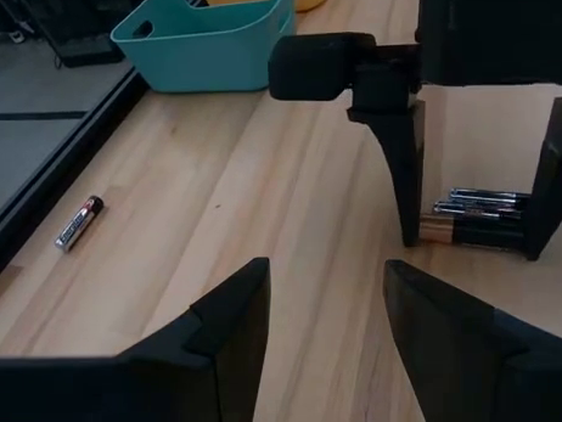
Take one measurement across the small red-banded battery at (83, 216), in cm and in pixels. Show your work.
Actual size ≈ 4.2 cm
Edge pixels: (60, 247), (99, 198)
Size in the image = √((99 − 60)² + (247 − 198)²) = 63 px
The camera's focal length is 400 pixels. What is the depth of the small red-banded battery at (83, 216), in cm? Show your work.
Distance from the camera = focal length × actual size / size in the image = 400 × 4.2 / 63 = 26.7 cm
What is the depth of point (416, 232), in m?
0.20
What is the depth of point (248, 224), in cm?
24.4
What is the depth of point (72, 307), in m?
0.23
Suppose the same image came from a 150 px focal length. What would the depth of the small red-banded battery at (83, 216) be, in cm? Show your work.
Distance from the camera = focal length × actual size / size in the image = 150 × 4.2 / 63 = 10.0 cm
